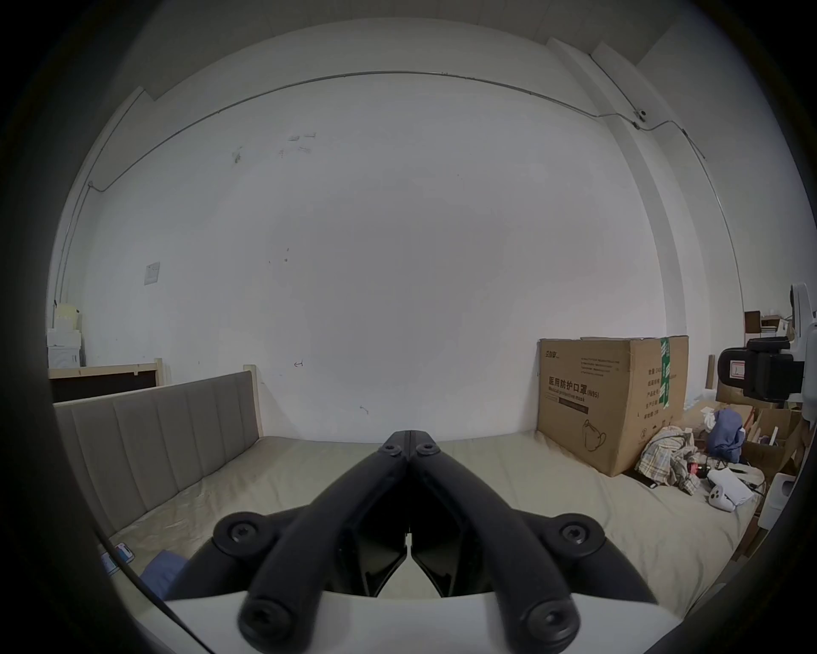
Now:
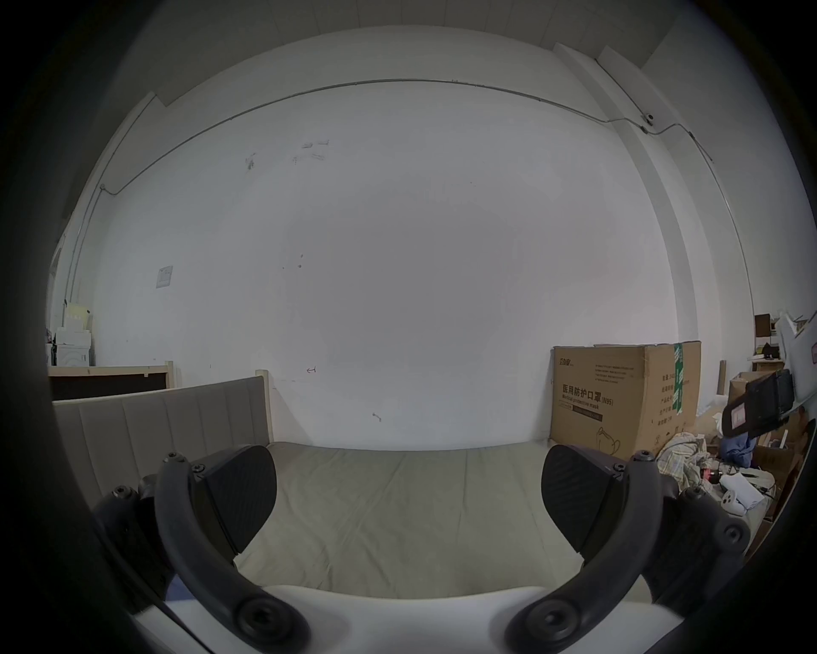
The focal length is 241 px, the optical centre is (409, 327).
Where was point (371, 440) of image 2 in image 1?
[359, 433]
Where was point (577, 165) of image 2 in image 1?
[566, 159]
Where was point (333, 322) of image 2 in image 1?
[319, 316]
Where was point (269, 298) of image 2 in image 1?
[256, 292]
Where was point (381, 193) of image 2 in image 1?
[367, 186]
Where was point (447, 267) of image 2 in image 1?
[432, 259]
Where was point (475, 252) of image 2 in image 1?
[461, 244]
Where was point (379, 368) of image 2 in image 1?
[365, 361]
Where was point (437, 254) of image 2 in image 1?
[423, 247]
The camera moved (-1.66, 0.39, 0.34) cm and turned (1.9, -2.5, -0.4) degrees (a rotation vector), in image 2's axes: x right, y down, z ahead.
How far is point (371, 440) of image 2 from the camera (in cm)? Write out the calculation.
In image 1: (359, 433)
Lens distortion: too large to triangulate
Depth ≈ 110.6 cm
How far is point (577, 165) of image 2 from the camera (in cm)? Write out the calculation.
In image 1: (566, 159)
Lens distortion: too large to triangulate
Depth ≈ 122.1 cm
